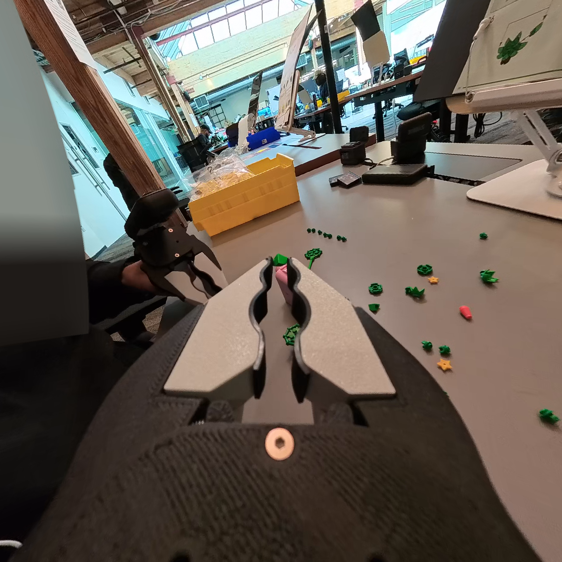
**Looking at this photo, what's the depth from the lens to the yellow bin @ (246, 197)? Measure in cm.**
~60 centimetres.

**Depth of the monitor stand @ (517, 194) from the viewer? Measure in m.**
~0.34 metres.

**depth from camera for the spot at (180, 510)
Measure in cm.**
~4 centimetres.

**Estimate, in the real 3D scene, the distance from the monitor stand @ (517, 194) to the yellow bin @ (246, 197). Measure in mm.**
~505 millimetres.

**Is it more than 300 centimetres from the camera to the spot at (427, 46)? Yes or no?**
Yes.

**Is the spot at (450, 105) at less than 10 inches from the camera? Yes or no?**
No.

